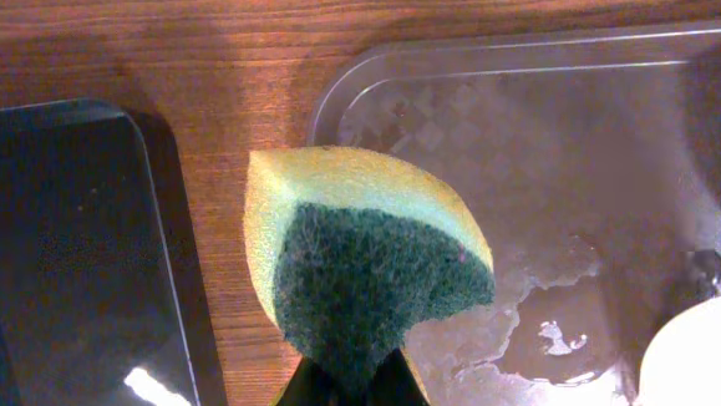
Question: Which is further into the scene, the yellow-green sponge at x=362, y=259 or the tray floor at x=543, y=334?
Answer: The tray floor.

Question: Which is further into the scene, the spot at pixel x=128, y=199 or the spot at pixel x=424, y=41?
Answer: The spot at pixel x=128, y=199.

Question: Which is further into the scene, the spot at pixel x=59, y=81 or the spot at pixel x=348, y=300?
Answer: The spot at pixel x=59, y=81.

